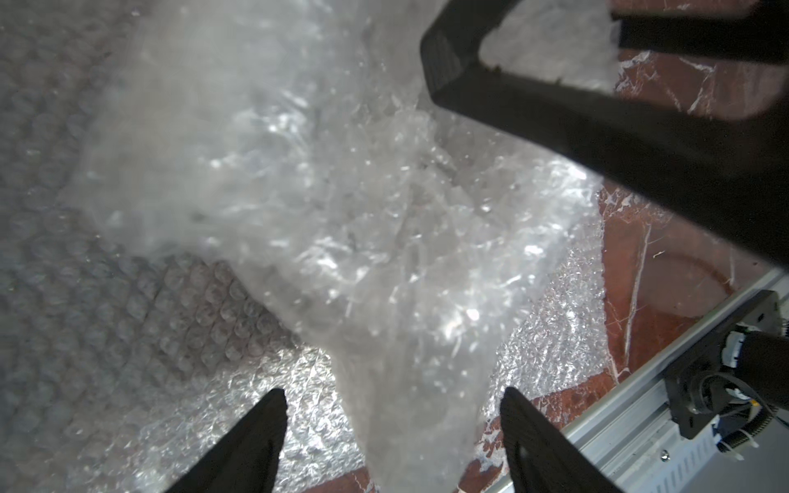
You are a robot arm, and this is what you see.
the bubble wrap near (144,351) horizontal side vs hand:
left
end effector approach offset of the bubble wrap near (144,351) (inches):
1.2
